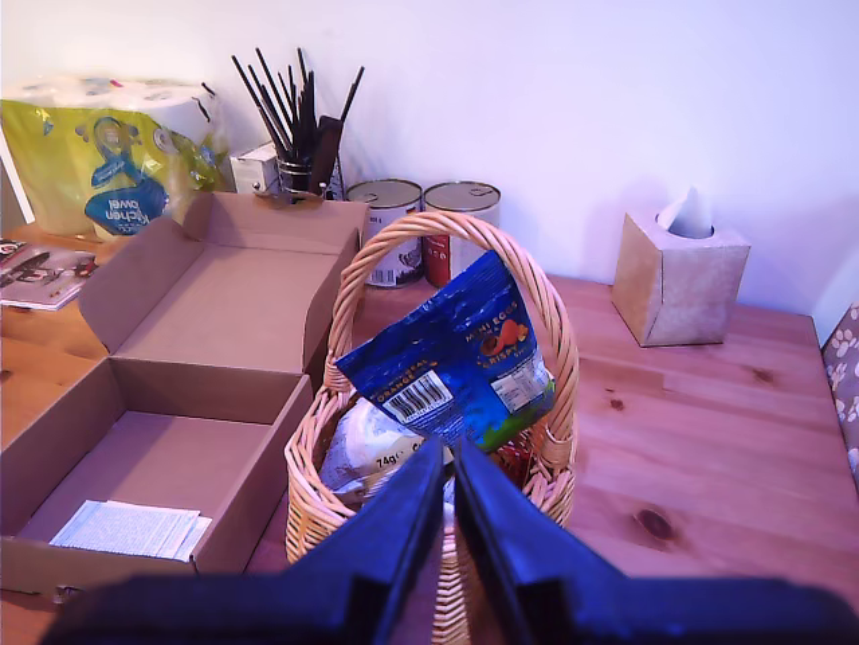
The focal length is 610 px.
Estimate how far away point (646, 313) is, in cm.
66.5
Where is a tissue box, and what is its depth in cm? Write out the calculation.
Position in the image: (678, 276)
Opposite edges: (615, 273), (734, 299)
Size in pixels = √((734 − 615)² + (299 − 273)²) = 122 px
Real size ≈ 13.7 cm
Depth = focal length × real size / size in pixels = 610 × 13.7 / 122 = 68.5 cm
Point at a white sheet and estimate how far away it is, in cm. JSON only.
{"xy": [128, 528], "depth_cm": 48.1}
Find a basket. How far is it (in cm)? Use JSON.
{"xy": [316, 497], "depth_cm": 34.8}
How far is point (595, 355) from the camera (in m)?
0.67
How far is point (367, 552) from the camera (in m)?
0.08
